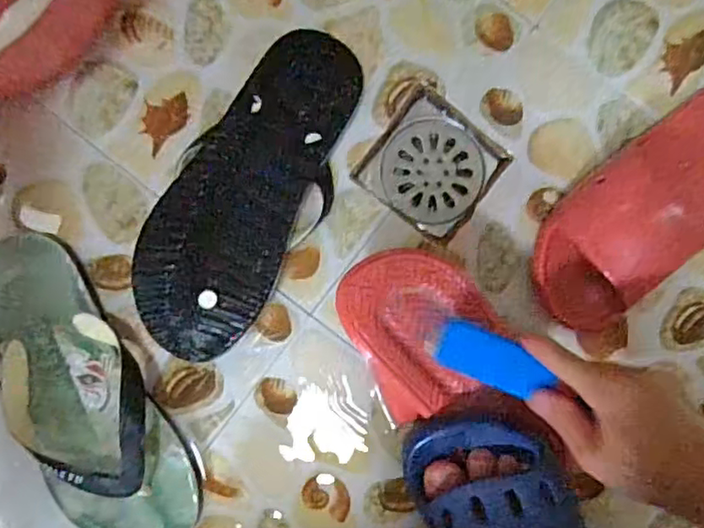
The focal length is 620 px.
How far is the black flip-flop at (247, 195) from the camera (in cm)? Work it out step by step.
Endpoints: (349, 47), (152, 339)
Real size ≈ 27.5 cm
Size in pixels = √((349 - 152)² + (339 - 47)²) = 352 px
Distance from the camera = focal length · real size / size in pixels = 620 · 27.5 / 352 = 48.4 cm
